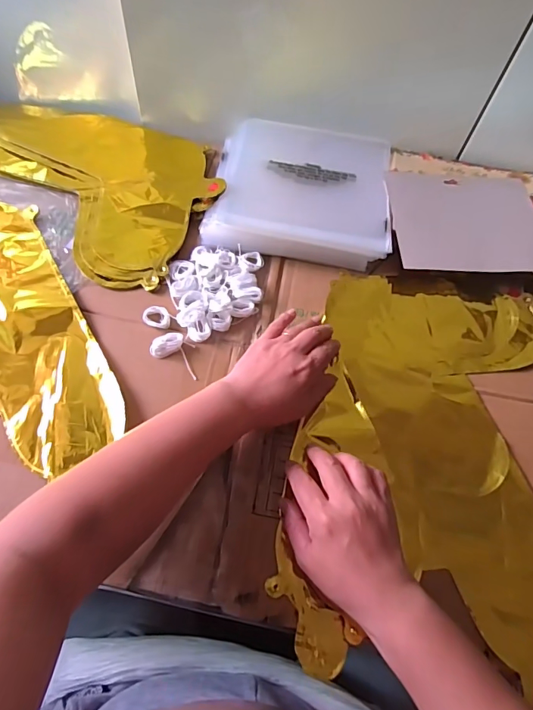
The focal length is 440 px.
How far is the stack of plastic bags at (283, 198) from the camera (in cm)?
56.4
